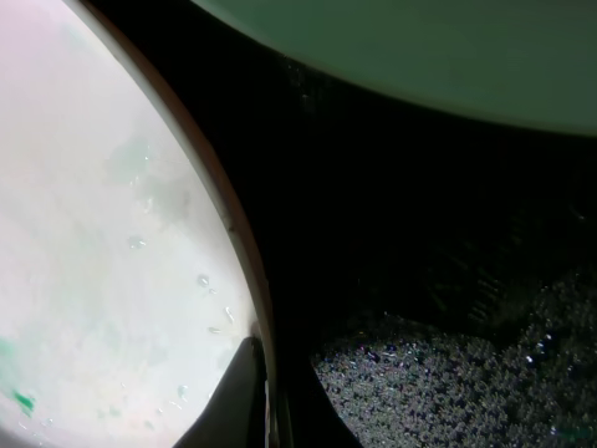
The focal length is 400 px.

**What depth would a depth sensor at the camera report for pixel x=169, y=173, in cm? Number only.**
8.3

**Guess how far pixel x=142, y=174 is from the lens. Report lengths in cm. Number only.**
8.5

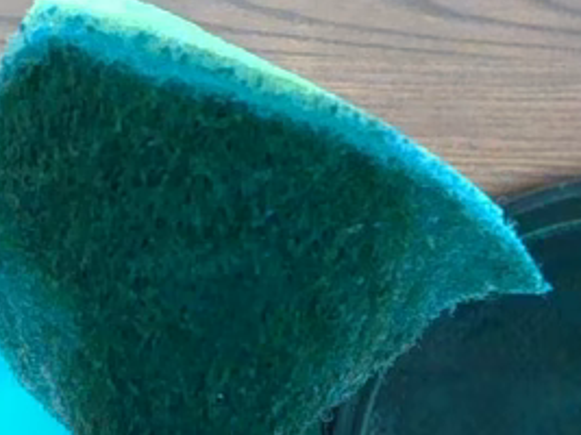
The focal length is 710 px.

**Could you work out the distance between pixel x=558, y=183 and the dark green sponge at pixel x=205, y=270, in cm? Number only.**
39.1

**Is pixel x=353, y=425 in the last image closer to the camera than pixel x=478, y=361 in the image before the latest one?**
no

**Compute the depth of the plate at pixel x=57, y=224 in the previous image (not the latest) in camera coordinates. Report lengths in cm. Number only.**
9.7

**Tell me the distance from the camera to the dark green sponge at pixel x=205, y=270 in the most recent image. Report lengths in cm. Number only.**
6.3

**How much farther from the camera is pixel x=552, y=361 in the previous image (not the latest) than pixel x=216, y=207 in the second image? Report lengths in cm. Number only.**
2.4

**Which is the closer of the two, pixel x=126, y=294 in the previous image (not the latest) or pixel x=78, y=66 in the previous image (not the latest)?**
pixel x=78, y=66 in the previous image (not the latest)

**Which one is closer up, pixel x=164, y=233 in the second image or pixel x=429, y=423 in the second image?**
pixel x=164, y=233 in the second image

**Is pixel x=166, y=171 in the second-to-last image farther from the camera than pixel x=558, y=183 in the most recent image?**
no

